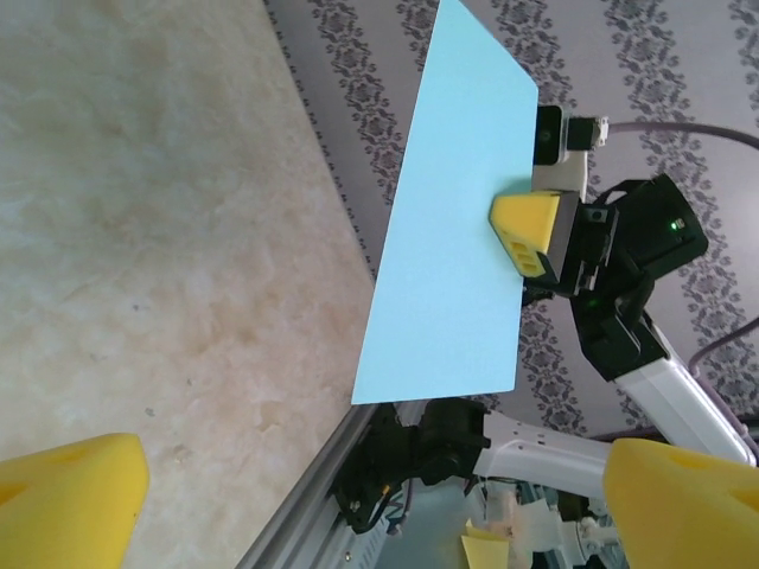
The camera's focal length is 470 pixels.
my fingertips and the blue paper sheet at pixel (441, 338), less than 9.3 cm apart? Answer yes or no.

no

